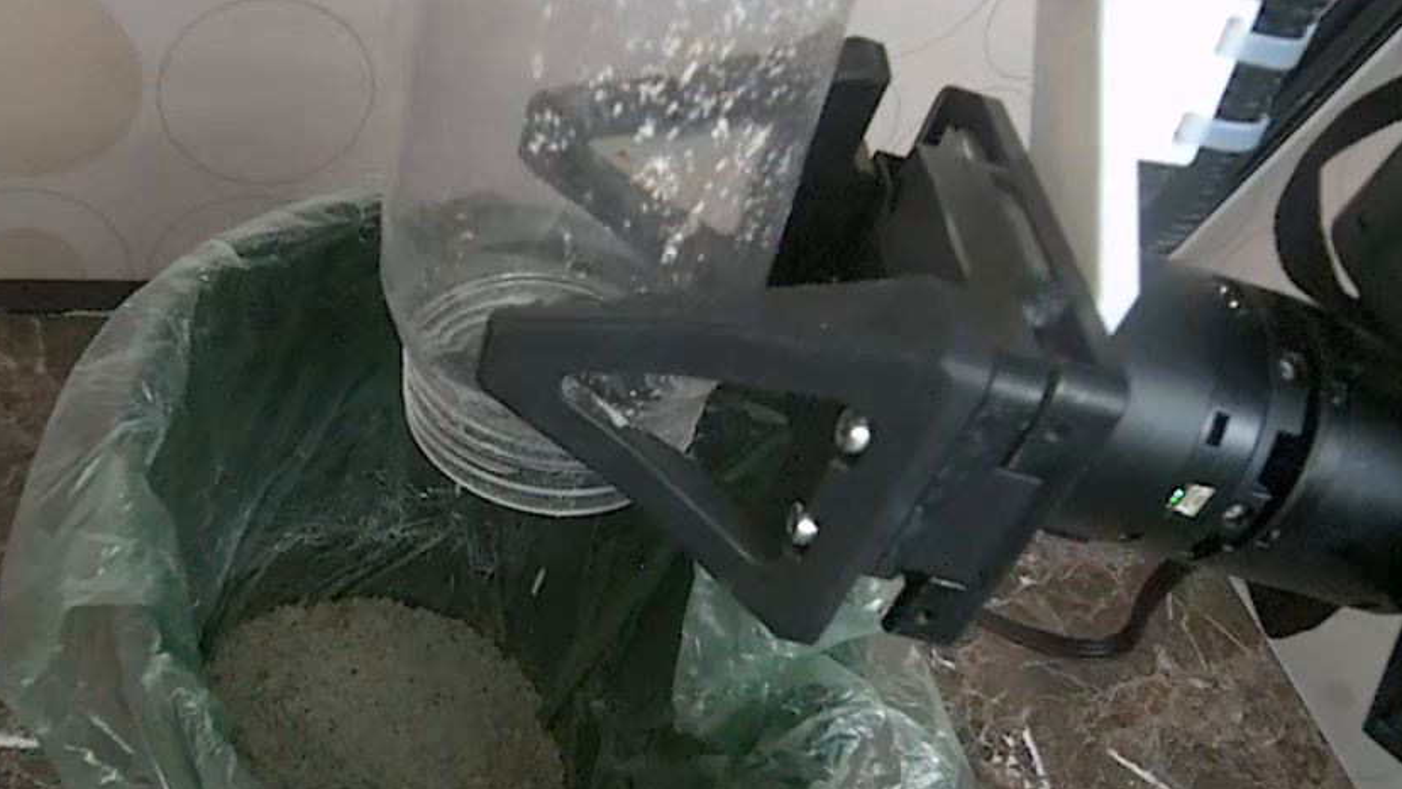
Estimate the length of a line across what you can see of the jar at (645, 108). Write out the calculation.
Actual size ≈ 6.9 cm
Edge pixels: (386, 92), (817, 120)
Apparent size = √((817 - 386)² + (120 - 92)²) = 432 px
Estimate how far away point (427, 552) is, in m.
0.470
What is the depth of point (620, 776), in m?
0.425
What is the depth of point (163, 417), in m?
0.263
